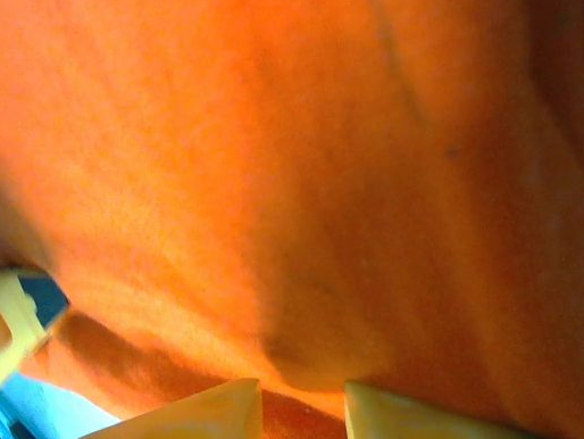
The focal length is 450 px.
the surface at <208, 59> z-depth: 8.0 centimetres.
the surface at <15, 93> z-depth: 13.4 centimetres.
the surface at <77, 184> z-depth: 13.0 centimetres.
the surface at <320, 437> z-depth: 9.6 centimetres.
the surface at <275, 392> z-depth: 10.1 centimetres.
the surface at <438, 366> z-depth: 7.1 centimetres.
